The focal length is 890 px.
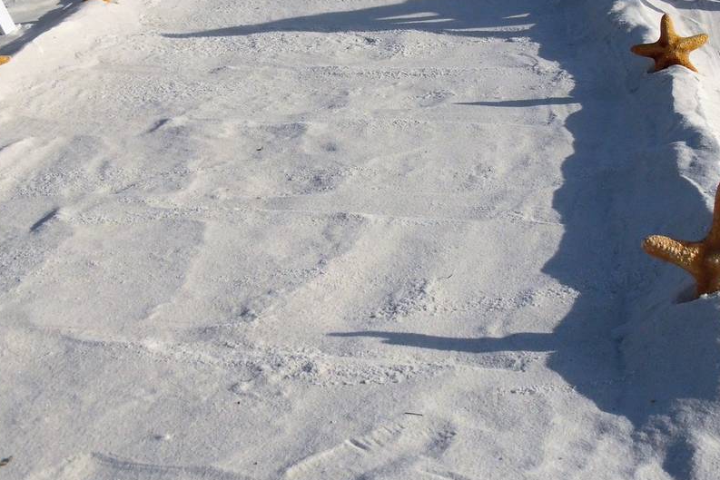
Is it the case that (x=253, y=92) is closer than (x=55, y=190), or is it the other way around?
(x=55, y=190)

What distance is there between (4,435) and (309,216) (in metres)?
1.60

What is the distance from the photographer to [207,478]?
2425mm

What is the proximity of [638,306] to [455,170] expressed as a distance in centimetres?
128

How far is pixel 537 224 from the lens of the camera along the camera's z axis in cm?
371

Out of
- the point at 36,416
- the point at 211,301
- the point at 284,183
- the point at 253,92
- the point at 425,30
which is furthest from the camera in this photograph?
the point at 425,30

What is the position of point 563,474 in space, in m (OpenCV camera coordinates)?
(0.54, 0.62, 2.38)

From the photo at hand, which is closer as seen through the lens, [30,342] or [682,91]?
[30,342]

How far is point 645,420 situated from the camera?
2.56 metres

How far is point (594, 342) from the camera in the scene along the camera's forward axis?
9.79 feet

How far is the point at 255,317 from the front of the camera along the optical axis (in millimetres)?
3163

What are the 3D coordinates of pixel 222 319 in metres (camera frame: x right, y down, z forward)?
(-0.49, 0.28, 3.16)

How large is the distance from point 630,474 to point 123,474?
4.50 feet

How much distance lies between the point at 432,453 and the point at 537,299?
946 millimetres

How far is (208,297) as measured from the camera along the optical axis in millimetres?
3296

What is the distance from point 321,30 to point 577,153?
8.52 feet

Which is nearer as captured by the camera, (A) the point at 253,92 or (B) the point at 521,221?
(B) the point at 521,221

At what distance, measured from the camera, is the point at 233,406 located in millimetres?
2718

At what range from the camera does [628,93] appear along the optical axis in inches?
194

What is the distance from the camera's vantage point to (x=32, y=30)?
6673 mm

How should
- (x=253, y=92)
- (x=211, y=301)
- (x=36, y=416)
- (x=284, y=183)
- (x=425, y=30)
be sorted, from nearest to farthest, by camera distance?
(x=36, y=416) → (x=211, y=301) → (x=284, y=183) → (x=253, y=92) → (x=425, y=30)

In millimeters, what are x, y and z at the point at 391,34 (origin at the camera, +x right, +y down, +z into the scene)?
(220, -1429, 6132)

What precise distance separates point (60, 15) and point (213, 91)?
2.17 m
